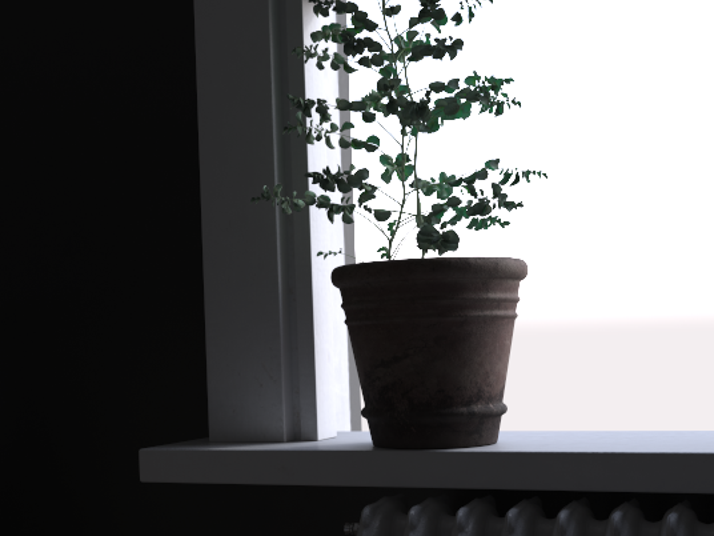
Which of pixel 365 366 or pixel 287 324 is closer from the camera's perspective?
pixel 365 366

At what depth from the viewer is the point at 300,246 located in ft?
8.00

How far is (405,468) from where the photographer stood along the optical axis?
6.99ft

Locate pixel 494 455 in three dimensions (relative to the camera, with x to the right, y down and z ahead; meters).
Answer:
(0.24, 0.33, 2.07)

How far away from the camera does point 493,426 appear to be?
7.18ft

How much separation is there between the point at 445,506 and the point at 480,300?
1.26 feet

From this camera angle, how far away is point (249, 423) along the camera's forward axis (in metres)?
2.43

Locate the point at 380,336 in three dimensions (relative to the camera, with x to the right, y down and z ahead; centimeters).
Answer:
(4, 13, 215)

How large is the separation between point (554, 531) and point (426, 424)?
304 mm

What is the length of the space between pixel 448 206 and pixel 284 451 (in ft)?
1.82

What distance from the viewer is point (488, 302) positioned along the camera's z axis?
2134 mm

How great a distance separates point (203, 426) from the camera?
2.63 meters

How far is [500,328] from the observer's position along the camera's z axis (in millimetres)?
2168

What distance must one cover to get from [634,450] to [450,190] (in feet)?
2.29

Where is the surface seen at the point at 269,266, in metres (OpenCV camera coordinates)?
(-0.18, 0.00, 2.43)

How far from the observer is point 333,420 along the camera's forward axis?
248cm

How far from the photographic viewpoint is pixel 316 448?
223 centimetres

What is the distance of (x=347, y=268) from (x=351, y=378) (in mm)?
689

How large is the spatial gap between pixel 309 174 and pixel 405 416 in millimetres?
468
